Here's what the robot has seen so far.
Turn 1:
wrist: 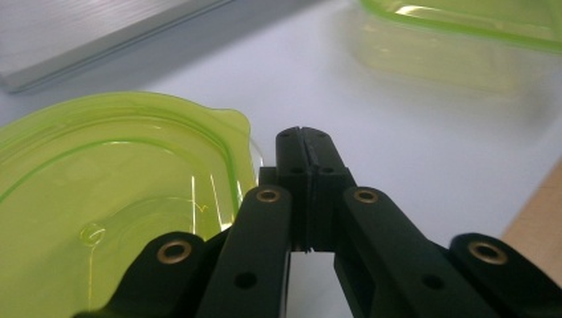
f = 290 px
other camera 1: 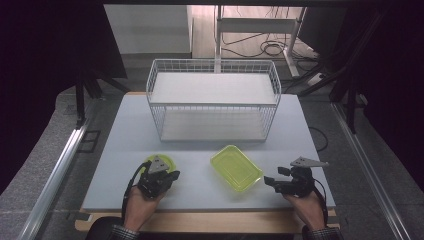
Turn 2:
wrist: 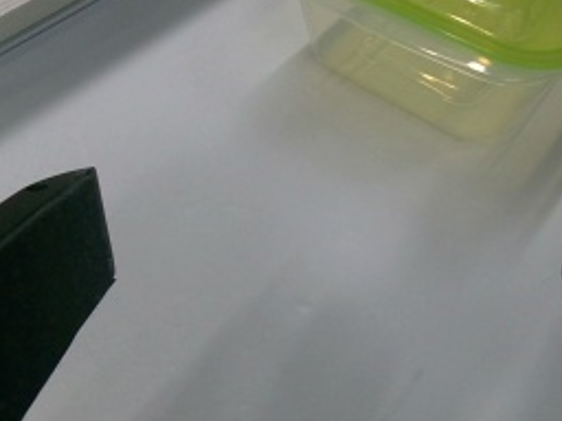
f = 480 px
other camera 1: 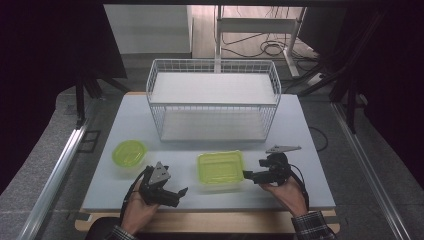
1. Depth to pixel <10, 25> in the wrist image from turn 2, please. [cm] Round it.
It's roughly 20 centimetres from the lens.
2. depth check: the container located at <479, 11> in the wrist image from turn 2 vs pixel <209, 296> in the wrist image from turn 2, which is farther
It's the container located at <479, 11> in the wrist image from turn 2.
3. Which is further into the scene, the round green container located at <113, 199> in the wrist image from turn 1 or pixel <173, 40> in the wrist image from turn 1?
Looks like pixel <173, 40> in the wrist image from turn 1.
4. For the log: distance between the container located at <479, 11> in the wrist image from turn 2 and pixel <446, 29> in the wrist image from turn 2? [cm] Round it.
Straight line: 9 centimetres.
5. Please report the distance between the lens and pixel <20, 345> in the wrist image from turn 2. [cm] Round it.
Its depth is about 7 centimetres.
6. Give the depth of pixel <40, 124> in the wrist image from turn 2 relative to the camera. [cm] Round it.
It's about 19 centimetres away.
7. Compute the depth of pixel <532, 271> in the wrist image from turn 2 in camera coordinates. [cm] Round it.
Roughly 14 centimetres from the viewpoint.
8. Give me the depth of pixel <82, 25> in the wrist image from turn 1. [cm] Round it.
19 centimetres, roughly.
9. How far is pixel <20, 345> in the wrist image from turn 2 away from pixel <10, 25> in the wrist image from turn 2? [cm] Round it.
18 centimetres
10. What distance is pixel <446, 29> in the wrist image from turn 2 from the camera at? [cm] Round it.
13 centimetres or so.
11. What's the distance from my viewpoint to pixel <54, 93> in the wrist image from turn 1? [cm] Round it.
It's roughly 18 centimetres from the lens.
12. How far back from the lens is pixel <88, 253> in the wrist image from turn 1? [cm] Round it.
Its depth is about 13 centimetres.
